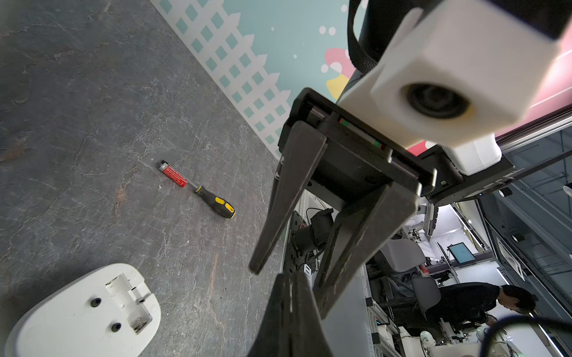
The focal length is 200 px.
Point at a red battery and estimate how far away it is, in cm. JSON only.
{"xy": [175, 176], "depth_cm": 34.2}
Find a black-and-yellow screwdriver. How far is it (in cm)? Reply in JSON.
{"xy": [219, 203], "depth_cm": 38.1}
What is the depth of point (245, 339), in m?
0.329
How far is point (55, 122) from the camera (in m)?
0.251
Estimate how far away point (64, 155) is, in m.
0.245
